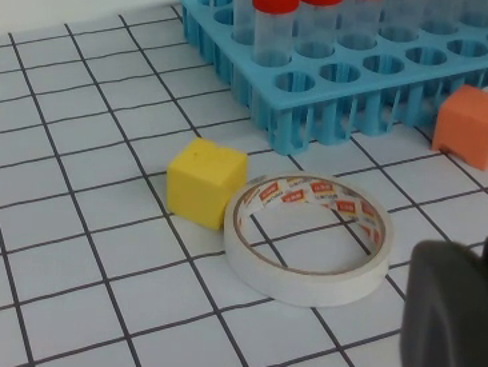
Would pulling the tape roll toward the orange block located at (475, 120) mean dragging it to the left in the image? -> no
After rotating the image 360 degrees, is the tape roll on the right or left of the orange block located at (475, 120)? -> left
